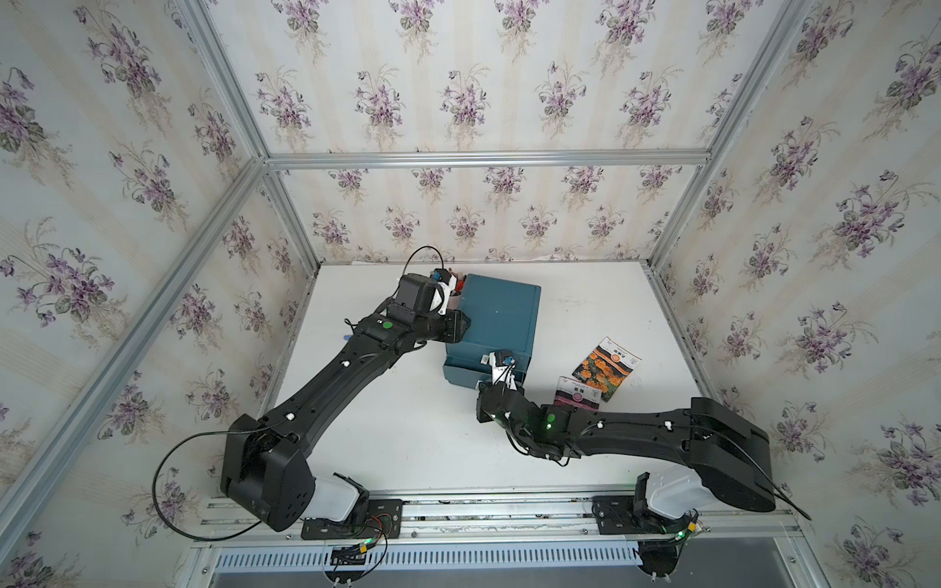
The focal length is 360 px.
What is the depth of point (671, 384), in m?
0.950
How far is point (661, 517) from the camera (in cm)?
62.8
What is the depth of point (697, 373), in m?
1.006
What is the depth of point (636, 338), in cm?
104.9
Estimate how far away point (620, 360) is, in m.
0.985
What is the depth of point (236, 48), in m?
0.780
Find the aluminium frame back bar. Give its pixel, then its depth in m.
(416, 157), 0.969 m
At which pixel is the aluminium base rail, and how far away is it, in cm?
(477, 515), 76.4 cm
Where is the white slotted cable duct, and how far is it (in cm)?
(615, 552), 71.4 cm
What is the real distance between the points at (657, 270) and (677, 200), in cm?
27.5
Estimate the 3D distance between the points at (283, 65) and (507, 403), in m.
0.877
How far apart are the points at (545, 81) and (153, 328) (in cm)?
94.0
